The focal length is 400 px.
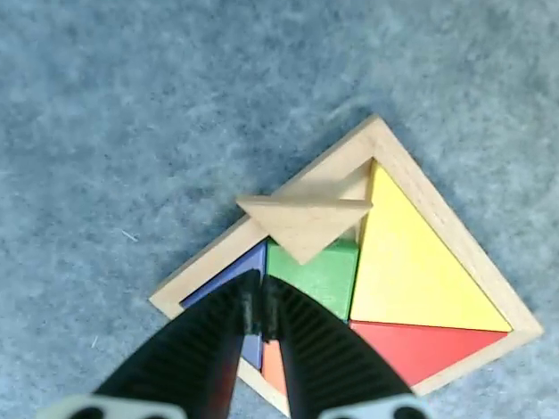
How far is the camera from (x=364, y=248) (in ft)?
0.51

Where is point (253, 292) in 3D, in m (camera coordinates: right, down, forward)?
(-0.008, 0.024, 0.117)

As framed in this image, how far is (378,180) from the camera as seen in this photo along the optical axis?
0.14 metres

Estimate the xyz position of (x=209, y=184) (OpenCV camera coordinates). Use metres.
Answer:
(-0.027, -0.010, 0.156)

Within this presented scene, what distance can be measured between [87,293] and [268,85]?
0.12 meters

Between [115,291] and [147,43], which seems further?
[115,291]

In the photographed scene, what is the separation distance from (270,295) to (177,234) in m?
0.07

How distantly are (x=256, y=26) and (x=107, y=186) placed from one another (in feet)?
0.27

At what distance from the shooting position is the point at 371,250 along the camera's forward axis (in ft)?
0.51

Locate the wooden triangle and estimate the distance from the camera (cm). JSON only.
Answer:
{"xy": [302, 225], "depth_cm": 14.5}

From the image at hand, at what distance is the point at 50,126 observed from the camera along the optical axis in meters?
0.15

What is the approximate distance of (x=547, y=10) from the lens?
0.413 ft

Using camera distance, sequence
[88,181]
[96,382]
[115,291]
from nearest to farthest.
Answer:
[88,181] → [115,291] → [96,382]

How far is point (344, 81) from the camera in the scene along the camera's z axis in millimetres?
138

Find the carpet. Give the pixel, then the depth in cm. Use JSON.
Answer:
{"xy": [102, 100], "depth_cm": 14.5}

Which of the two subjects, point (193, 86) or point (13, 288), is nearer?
point (193, 86)

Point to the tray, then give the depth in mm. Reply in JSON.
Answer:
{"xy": [457, 243], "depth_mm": 152}

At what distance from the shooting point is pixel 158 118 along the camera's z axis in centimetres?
14.6

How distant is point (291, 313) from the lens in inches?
4.27

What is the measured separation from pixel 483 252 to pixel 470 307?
0.03m
